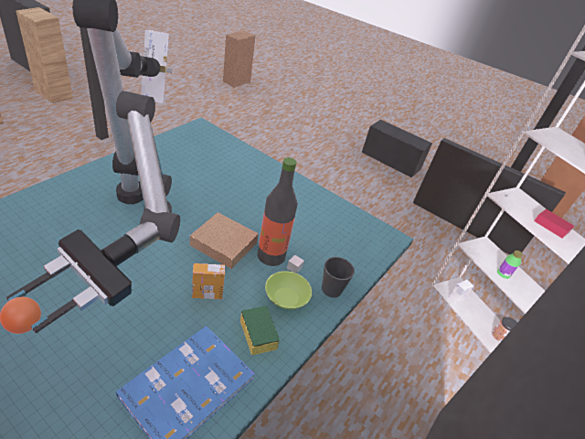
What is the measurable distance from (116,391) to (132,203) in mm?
566

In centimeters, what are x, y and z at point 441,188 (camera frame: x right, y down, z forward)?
(79.4, -16.5, 237.3)

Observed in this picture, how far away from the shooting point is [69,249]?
721 mm

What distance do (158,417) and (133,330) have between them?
8.28 inches

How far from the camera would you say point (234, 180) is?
136.4cm

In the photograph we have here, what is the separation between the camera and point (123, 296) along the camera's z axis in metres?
0.725

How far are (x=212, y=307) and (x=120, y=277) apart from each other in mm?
310

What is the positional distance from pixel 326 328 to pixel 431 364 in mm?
917

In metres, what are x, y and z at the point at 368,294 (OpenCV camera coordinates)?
(0.337, 0.334, 1.939)

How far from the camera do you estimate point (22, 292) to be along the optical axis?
26.20 inches

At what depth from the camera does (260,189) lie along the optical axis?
135.2 centimetres

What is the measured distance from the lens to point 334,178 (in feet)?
8.457

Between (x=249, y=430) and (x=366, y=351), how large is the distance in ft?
1.840

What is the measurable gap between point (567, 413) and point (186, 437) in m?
0.588

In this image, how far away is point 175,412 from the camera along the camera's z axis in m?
0.775

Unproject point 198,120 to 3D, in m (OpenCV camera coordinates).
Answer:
(-0.355, -0.377, 1.610)

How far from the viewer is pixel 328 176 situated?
258.3 cm

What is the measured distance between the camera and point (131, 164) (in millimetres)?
1122
